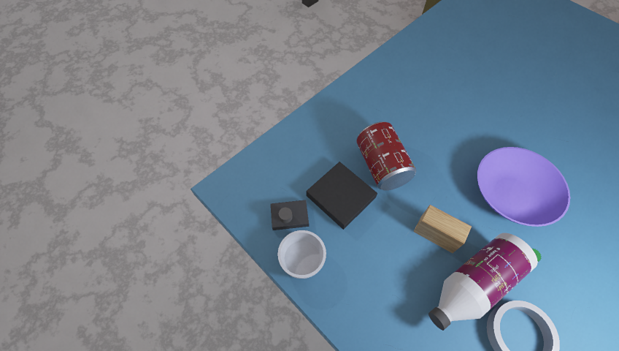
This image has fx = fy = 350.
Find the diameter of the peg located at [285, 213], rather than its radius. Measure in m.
0.02 m
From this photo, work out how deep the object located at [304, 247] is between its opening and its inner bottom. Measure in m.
0.03 m
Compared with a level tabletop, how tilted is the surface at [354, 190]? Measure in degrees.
0 deg
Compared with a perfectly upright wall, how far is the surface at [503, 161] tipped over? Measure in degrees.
46 deg
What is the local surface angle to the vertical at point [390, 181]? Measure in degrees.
0 deg
